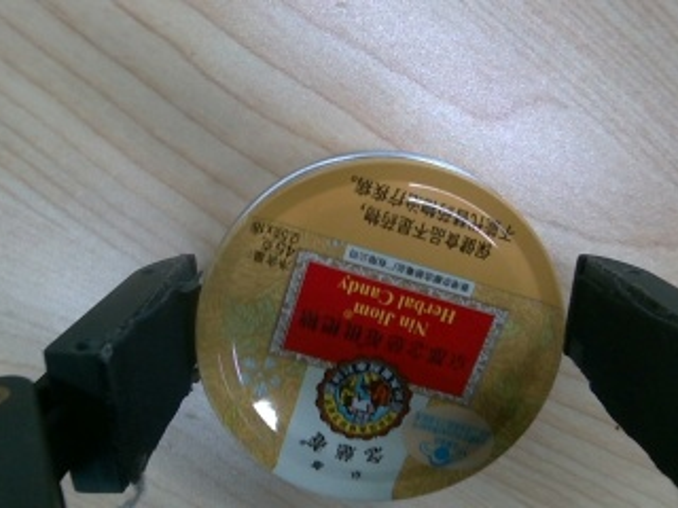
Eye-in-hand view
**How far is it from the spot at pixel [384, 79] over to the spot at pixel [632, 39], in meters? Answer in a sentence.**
The actual distance between the spot at pixel [384, 79] and the spot at pixel [632, 39] is close to 0.053 m.

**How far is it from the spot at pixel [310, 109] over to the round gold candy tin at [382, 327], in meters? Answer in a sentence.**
The actual distance between the spot at pixel [310, 109] and the round gold candy tin at [382, 327] is close to 0.048 m.

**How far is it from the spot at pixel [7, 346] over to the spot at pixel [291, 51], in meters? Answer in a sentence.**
The actual distance between the spot at pixel [7, 346] and the spot at pixel [291, 51] is close to 0.094 m.

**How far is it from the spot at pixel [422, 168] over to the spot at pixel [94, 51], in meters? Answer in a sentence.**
The actual distance between the spot at pixel [422, 168] and the spot at pixel [94, 51] is close to 0.071 m.

